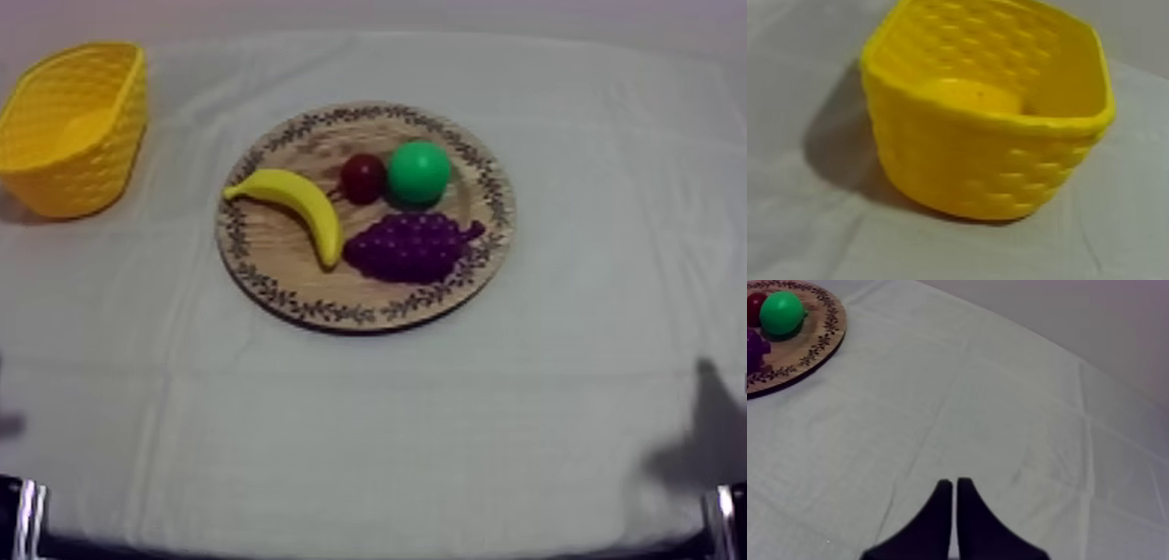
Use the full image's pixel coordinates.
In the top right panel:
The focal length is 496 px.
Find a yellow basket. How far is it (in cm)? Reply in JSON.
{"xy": [974, 136], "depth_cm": 31.4}
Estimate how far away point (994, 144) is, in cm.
32.0
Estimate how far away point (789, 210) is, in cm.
35.0
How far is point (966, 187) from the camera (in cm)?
35.2
